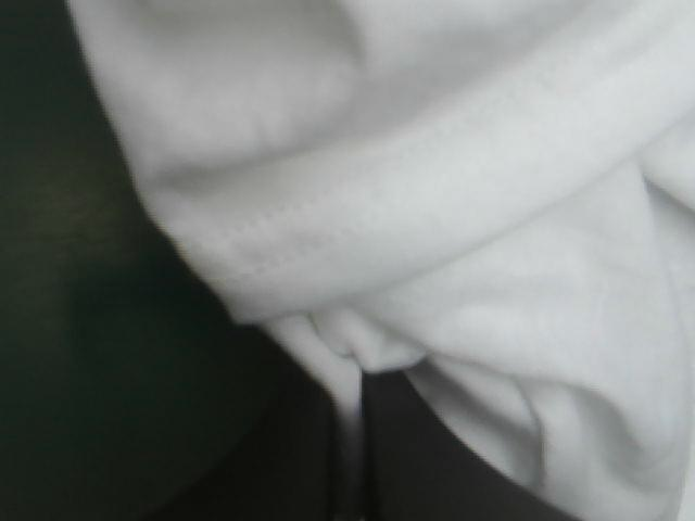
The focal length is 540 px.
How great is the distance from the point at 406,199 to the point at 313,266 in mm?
16

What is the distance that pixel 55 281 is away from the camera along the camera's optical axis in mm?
98

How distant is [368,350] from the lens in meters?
0.090

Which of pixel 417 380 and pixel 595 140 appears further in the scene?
pixel 417 380

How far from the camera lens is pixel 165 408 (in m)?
0.108

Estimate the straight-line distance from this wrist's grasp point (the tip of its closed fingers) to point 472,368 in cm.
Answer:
3.4

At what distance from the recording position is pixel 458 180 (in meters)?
0.071

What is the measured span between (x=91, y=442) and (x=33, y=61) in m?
0.074

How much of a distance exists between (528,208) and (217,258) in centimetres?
4.3

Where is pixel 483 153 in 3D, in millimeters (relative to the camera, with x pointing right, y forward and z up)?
(19, 71, 11)

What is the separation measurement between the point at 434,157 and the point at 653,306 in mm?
54

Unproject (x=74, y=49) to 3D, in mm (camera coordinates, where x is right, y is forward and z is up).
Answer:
(-43, 87, 29)

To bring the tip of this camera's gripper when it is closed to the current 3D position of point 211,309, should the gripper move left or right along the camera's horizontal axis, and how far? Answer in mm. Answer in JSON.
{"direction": "left", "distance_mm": 27}

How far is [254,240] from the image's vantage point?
72 millimetres

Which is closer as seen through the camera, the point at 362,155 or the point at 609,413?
the point at 362,155

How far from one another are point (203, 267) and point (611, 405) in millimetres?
74

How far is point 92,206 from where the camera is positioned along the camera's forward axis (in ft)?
0.309

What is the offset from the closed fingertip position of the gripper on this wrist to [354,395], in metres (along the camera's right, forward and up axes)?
(0.000, -0.026, 0.003)

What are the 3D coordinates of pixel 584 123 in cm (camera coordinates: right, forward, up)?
(3.2, 7.2, 1.5)

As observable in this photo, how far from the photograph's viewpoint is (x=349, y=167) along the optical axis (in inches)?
2.79

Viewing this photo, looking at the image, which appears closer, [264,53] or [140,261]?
[264,53]

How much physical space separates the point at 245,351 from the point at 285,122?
2.05 inches

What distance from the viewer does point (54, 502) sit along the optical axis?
114mm

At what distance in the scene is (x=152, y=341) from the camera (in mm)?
103
